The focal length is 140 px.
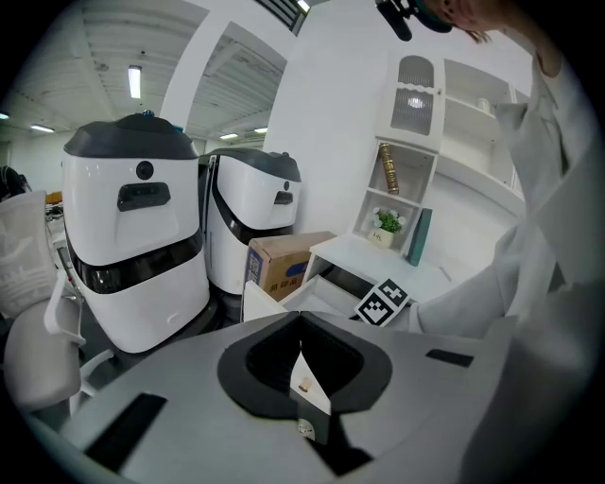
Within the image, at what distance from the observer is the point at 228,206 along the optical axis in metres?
0.660

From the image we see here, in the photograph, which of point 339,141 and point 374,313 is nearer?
point 374,313

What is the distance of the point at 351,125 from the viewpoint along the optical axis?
2.553 feet

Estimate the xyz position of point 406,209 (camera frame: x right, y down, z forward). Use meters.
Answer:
(0.512, -0.161, 0.591)

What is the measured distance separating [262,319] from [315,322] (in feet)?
0.119

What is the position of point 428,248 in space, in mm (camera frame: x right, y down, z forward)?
(742, 32, 663)

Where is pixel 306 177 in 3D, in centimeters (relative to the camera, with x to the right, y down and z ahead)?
(5.0, -51.7, 106.7)

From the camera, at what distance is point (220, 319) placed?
2.529ft

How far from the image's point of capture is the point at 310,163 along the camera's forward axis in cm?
102.3

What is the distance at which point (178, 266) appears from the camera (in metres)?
0.456

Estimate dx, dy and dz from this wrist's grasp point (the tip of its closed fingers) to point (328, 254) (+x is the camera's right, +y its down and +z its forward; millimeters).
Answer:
(78, -16, 321)

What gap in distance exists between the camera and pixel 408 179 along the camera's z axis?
0.641 meters

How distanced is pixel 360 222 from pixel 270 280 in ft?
1.734

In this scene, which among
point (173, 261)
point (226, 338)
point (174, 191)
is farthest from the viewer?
point (173, 261)

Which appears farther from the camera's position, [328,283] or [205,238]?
[205,238]

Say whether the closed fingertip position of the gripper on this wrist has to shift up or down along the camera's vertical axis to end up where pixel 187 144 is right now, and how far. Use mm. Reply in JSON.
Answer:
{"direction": "up", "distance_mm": 411}

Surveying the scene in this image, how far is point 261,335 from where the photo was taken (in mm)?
71

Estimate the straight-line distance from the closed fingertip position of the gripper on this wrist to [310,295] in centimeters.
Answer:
44.2

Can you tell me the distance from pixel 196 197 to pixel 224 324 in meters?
0.794

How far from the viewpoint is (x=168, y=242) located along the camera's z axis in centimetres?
39.9

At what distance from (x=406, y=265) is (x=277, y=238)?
0.581 meters

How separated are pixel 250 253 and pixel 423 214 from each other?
28.89 inches

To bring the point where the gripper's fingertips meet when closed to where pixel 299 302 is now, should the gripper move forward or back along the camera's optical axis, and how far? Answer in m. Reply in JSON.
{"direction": "forward", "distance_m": 0.343}

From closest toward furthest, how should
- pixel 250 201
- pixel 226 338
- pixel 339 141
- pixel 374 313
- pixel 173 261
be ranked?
pixel 226 338 → pixel 374 313 → pixel 173 261 → pixel 250 201 → pixel 339 141

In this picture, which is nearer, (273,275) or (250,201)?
(273,275)

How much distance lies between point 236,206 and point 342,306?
642mm

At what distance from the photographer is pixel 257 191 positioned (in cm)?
64.5
